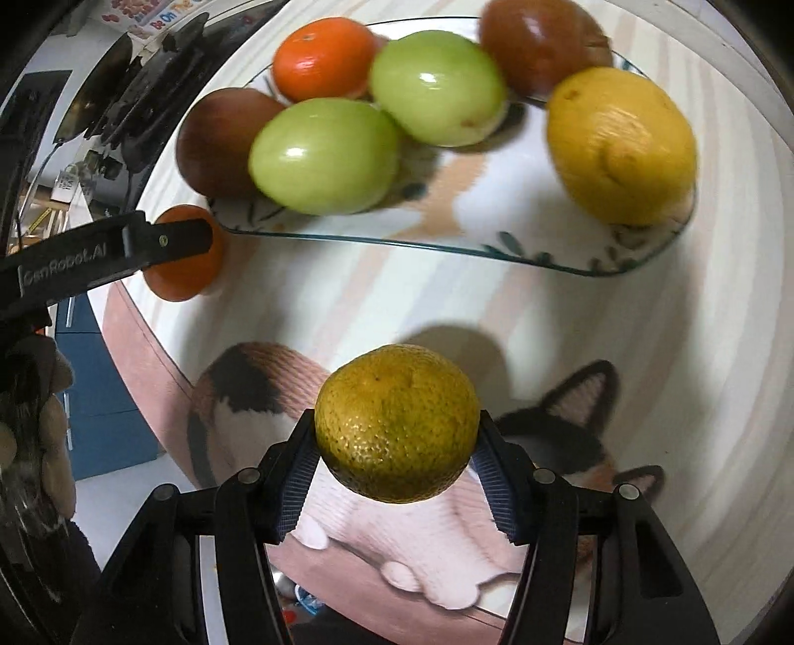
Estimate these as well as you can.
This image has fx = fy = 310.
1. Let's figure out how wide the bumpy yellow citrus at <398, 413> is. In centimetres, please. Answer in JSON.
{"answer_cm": 4.8}
